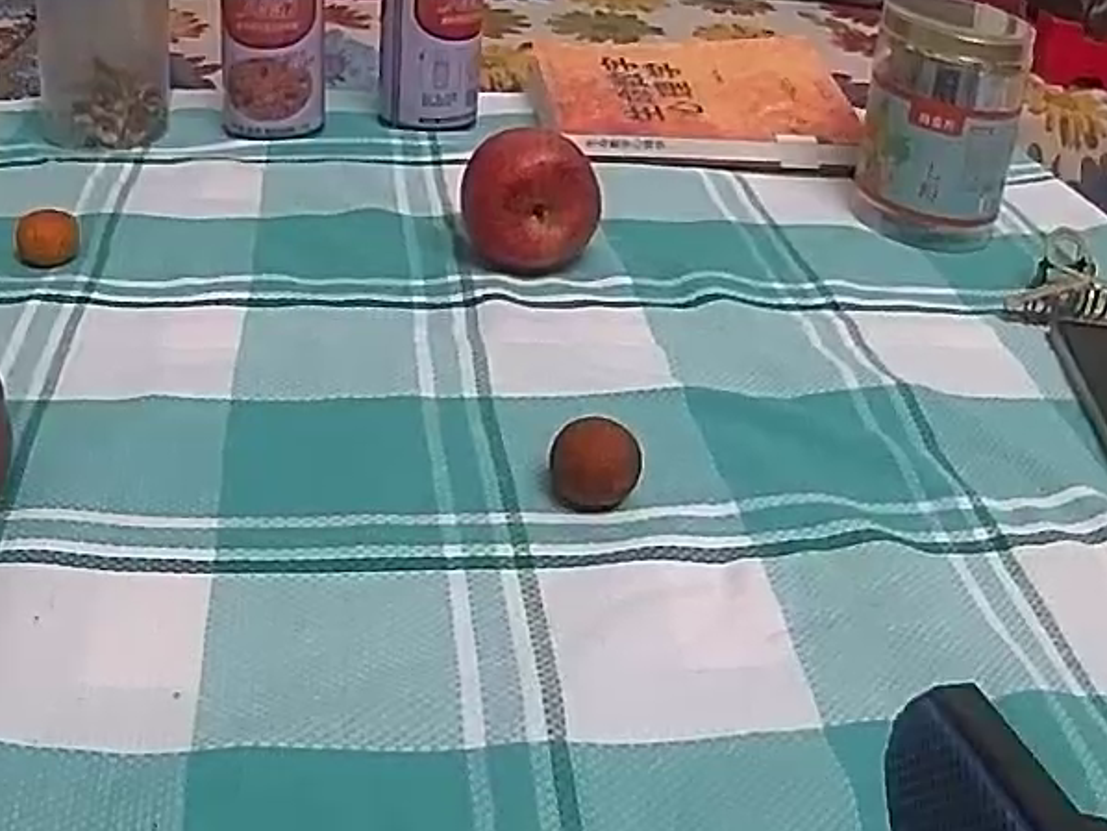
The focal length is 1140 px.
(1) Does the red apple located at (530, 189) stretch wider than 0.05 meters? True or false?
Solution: true
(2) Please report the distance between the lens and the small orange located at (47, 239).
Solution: Somewhere near 53.4 centimeters.
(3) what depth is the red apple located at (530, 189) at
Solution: Its depth is about 51.8 centimeters.
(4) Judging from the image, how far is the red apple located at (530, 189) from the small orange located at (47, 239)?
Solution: Close to 23.2 centimeters.
